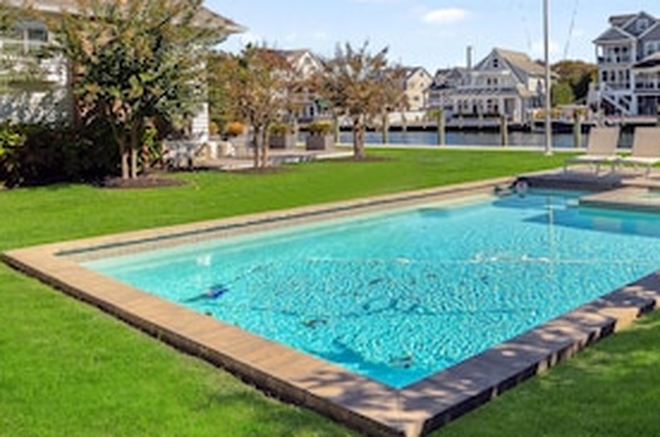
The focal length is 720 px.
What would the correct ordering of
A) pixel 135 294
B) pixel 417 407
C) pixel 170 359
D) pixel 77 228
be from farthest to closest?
pixel 77 228
pixel 135 294
pixel 170 359
pixel 417 407

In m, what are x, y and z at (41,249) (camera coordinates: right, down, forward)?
(-3.58, 0.31, 9.51)

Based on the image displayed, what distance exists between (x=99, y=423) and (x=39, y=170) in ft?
45.5

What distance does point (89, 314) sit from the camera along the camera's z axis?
273 inches

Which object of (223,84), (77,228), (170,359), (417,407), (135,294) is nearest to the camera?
(417,407)

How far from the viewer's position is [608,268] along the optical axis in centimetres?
969

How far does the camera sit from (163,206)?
533 inches

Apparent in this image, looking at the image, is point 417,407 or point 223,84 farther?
point 223,84

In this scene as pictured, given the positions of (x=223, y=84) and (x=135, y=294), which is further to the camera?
(x=223, y=84)

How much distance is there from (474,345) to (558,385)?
225 centimetres

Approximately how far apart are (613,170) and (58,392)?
51.0 feet

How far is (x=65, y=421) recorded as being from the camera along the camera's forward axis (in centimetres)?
460

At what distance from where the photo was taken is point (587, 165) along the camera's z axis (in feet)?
60.8

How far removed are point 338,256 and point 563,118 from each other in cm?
5988

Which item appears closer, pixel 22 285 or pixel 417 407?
pixel 417 407

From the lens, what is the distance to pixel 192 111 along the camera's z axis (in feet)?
55.2

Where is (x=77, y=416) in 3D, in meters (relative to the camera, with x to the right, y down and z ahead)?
(-1.48, 1.14, 4.66)

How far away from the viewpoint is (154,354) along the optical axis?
579cm

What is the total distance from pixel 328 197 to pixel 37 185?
23.2 ft

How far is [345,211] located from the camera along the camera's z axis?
13458 mm

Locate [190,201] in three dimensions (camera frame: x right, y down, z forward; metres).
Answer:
(-2.65, -0.41, 14.20)

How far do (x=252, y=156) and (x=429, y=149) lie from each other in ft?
25.3

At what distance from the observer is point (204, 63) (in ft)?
56.7
